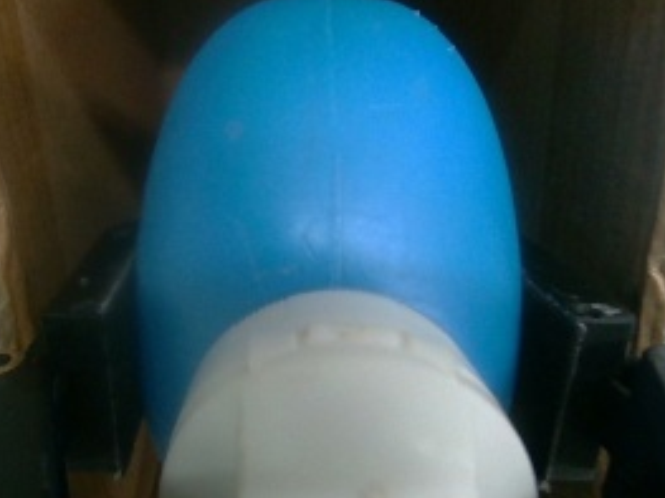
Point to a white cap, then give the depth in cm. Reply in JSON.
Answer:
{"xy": [350, 431], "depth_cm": 5.3}

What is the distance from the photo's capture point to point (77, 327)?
0.215 feet

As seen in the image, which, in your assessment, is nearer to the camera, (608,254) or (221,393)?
(221,393)

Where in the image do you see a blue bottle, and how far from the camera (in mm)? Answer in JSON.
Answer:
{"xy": [329, 203], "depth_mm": 71}

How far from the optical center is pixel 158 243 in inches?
2.98

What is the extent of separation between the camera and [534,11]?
0.11m

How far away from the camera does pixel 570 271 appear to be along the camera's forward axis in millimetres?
86

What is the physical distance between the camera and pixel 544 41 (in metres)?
0.11

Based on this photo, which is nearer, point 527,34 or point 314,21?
point 314,21

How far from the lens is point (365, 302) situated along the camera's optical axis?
66 mm

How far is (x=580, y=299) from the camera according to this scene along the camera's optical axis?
0.260 ft

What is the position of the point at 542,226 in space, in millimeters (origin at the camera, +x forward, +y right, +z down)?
(108, 38, -4)

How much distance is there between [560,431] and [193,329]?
5.1cm

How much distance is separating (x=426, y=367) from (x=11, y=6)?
0.270ft

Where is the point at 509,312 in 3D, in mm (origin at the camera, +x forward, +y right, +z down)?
(81, 24, 9)

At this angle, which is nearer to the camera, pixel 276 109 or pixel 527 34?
pixel 276 109

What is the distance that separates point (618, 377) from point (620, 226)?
0.98 inches

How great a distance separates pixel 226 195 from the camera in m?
0.07
